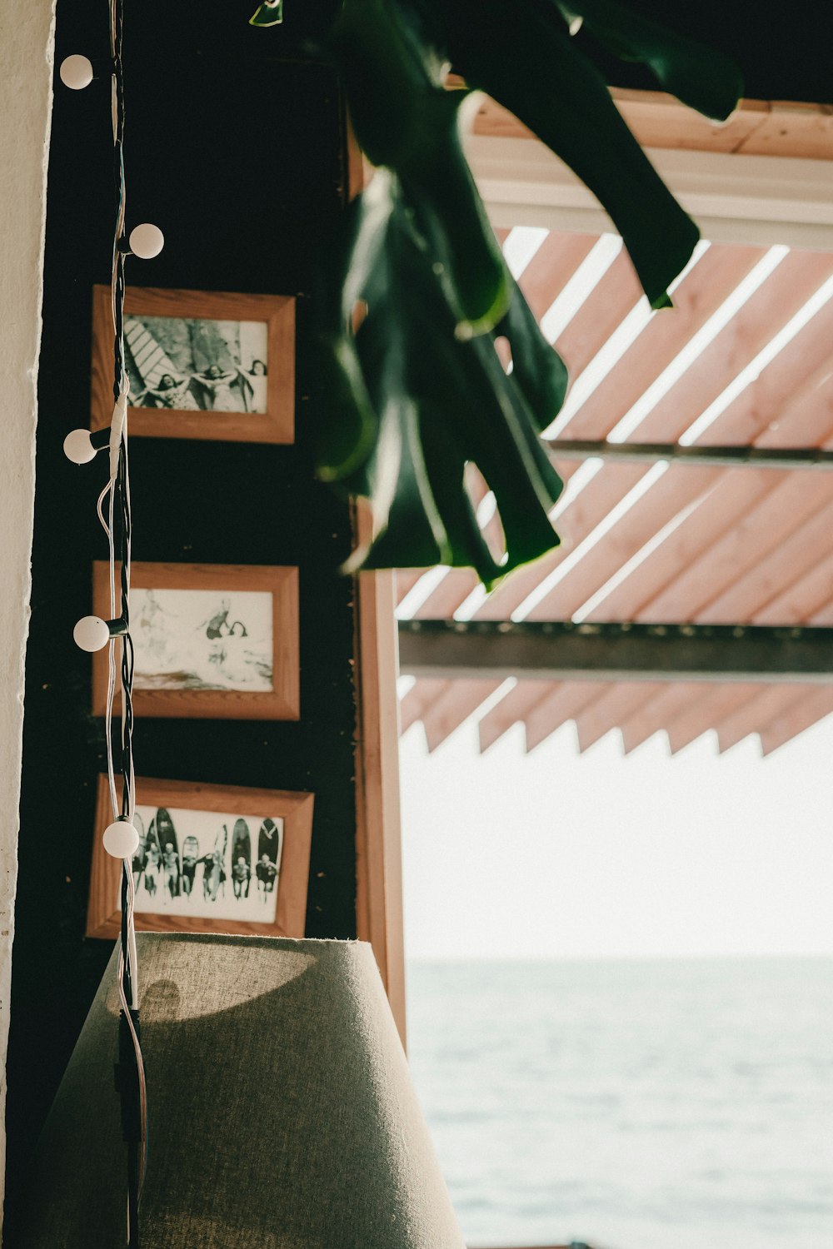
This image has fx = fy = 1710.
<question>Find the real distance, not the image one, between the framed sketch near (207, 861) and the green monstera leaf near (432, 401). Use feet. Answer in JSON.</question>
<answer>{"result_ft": 2.6}</answer>
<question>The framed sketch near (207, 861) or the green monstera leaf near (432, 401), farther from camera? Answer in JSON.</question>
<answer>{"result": "framed sketch"}</answer>
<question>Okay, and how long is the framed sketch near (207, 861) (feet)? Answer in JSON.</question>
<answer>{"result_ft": 0.7}</answer>
